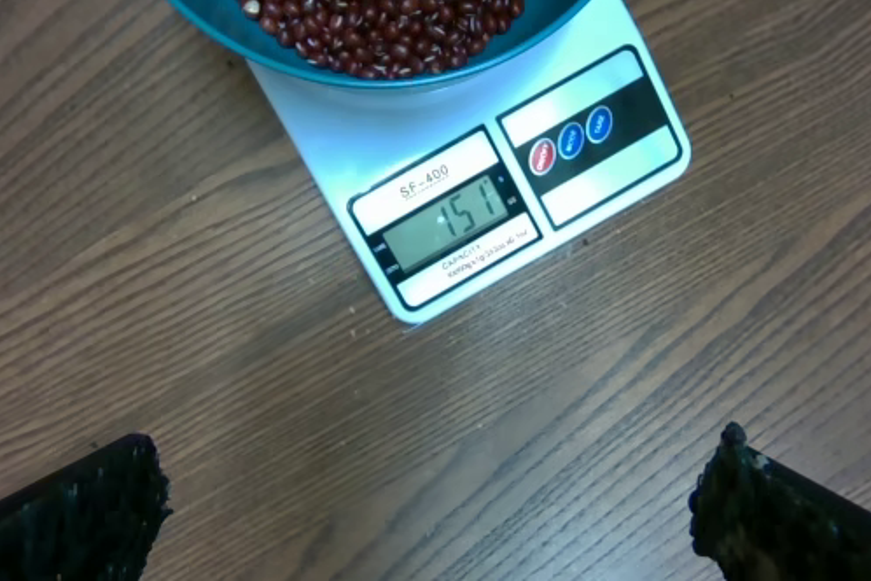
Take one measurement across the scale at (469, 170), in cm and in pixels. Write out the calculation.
Actual span ≈ 15.0 cm
Edge pixels: (327, 198), (635, 28)
Span in the image = sqrt((635 - 327)^2 + (198 - 28)^2) = 352 px
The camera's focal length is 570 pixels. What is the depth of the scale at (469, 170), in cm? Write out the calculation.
Depth = focal length * actual span / span in the image = 570 * 15.0 / 352 = 24.3 cm
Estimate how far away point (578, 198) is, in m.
0.248
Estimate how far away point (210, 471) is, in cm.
25.7
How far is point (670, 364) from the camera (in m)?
0.267
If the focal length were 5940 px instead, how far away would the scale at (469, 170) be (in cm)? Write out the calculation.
Depth = focal length * actual span / span in the image = 5940 * 15.0 / 352 = 253.1 cm
